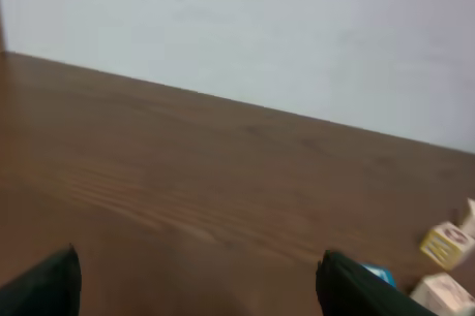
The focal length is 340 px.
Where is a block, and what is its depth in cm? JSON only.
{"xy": [449, 245], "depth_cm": 32.5}
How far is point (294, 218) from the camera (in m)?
0.367
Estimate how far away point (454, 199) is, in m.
0.438
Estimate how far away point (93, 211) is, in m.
0.338
